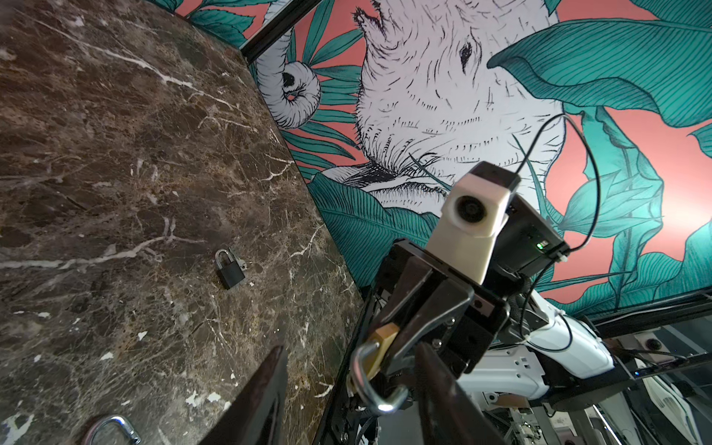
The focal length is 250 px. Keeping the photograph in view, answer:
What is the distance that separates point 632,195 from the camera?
1.812 ft

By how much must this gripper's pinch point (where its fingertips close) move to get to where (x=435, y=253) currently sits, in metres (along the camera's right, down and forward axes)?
(0.076, -0.020, 0.120)

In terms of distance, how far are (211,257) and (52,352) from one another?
161 millimetres

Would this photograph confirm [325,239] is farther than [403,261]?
Yes

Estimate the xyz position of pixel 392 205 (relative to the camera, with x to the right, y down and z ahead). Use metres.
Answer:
(0.125, -0.023, 0.705)

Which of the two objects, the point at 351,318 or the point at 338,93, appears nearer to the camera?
the point at 351,318

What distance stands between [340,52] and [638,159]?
716mm

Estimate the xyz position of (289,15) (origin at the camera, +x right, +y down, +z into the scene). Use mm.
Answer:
(-154, -485, 651)

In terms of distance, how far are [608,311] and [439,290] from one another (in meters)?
0.75

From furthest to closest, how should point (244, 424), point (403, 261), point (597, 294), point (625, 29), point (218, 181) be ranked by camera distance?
point (597, 294)
point (625, 29)
point (218, 181)
point (403, 261)
point (244, 424)

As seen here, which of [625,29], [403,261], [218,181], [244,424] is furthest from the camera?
[625,29]

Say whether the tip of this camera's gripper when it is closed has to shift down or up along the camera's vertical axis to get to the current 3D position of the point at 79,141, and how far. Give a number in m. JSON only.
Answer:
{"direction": "up", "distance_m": 0.122}

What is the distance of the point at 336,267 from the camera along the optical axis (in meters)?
0.64

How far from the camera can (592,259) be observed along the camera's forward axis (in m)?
0.60

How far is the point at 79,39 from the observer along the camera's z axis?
30.1cm

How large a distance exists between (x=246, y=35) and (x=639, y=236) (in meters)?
1.06

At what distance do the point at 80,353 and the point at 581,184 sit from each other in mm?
856

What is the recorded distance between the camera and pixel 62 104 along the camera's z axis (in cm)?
25.8

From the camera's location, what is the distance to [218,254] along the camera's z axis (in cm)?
35.1

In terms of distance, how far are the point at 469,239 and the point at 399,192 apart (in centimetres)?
51.3

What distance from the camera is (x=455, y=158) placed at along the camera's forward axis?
2.078 feet

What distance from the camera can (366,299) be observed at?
71.4 cm

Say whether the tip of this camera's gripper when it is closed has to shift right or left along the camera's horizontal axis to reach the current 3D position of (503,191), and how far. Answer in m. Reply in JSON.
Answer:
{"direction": "right", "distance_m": 0.098}

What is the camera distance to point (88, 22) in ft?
1.04

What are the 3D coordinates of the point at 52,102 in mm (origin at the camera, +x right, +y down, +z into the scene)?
(-299, -105, 251)

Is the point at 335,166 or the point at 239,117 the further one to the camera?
the point at 335,166

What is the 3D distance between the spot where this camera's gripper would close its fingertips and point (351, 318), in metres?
0.54
